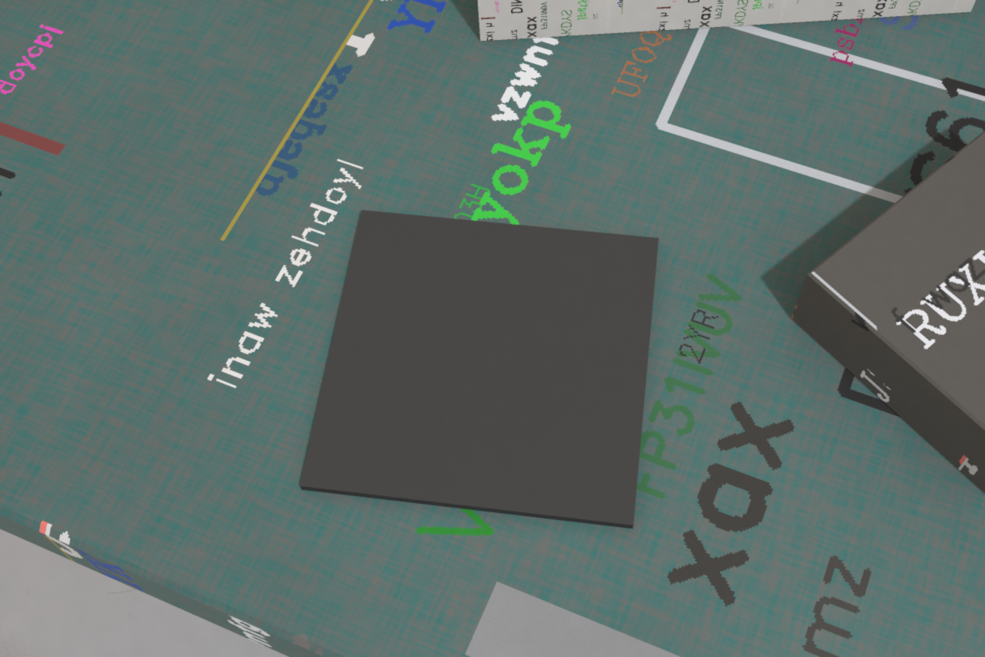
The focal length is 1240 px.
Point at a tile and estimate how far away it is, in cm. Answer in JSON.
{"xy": [488, 369], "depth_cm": 36.9}
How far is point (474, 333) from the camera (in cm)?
37.5
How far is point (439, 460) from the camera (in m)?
0.356
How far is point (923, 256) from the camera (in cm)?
35.4
